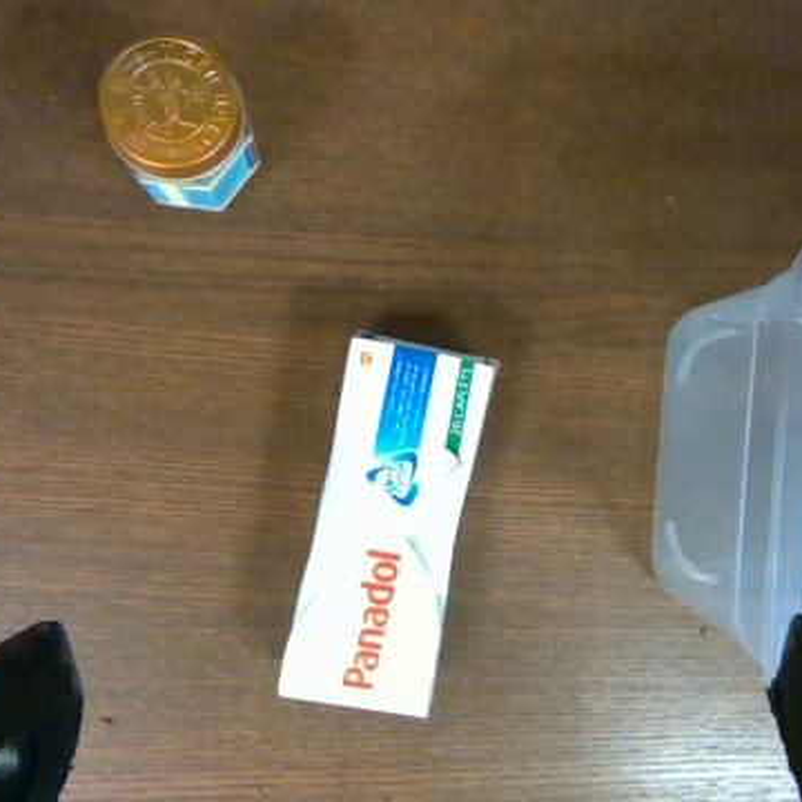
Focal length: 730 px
Mirror this picture across its horizontal midline: is the gold lid now left or right of centre?
a: left b: right
a

If the gold lid must end up exactly halfway across the photo, which way does it travel, left or right?
a: left b: right
b

